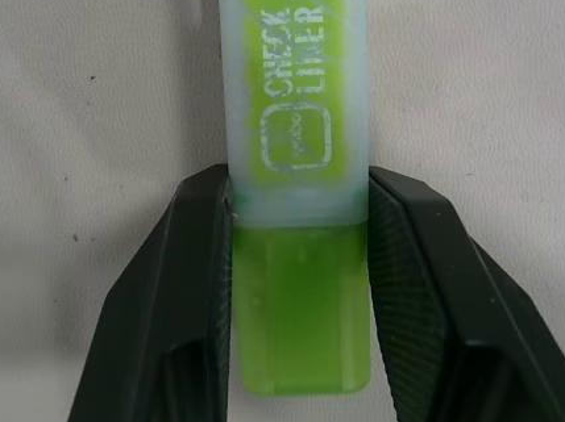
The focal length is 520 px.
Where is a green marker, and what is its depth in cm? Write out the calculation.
Position in the image: (294, 88)
Endpoints: (226, 110), (367, 107)
Apparent size = sqrt((367 - 226)^2 + (110 - 107)^2) = 141 px
Real size: about 2.5 cm
Distance from the camera = focal length * real size / apparent size = 520 * 2.5 / 141 = 9.2 cm
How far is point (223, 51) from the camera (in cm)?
9.4
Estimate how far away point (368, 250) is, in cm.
9.6
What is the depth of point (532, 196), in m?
0.104
